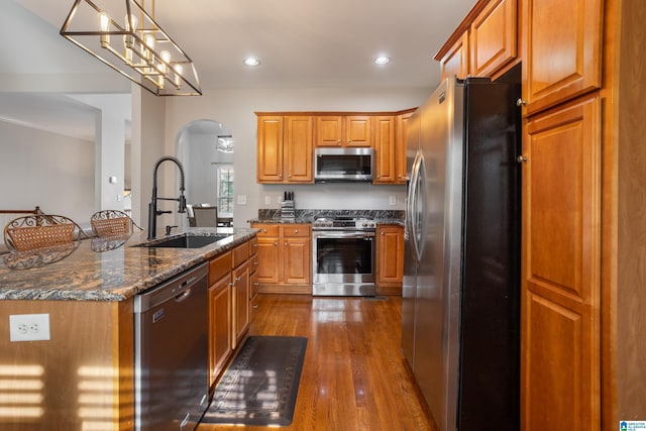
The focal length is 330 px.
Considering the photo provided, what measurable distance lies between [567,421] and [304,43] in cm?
339

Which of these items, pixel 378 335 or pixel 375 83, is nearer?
pixel 378 335

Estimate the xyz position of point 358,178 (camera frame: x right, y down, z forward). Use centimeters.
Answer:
(46, -48, 425)

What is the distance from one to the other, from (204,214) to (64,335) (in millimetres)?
4823

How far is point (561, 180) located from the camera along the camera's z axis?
1.17 metres

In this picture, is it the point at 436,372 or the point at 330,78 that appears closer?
the point at 436,372

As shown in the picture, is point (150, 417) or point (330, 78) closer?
point (150, 417)

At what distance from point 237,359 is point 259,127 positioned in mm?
2925

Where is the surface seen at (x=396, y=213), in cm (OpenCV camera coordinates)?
(102, -3, 462)

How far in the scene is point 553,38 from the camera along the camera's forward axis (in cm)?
121

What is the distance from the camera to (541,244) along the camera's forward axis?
4.25 ft

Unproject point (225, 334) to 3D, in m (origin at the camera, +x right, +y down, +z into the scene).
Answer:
(-0.62, 0.75, 2.10)

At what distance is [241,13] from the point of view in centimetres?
278

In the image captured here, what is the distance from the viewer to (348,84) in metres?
4.45

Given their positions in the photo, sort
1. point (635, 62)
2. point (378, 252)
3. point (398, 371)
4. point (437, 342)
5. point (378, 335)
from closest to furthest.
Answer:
1. point (635, 62)
2. point (437, 342)
3. point (398, 371)
4. point (378, 335)
5. point (378, 252)

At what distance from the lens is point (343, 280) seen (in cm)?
404

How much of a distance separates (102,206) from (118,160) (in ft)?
3.17

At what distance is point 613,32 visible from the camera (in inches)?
38.3

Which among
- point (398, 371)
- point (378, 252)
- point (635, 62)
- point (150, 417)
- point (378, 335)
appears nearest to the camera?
point (635, 62)

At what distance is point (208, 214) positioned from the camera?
18.7 ft

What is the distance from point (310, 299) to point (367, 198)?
1613 millimetres

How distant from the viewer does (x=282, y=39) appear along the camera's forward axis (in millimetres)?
3217

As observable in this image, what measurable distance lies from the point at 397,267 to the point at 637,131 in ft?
10.6
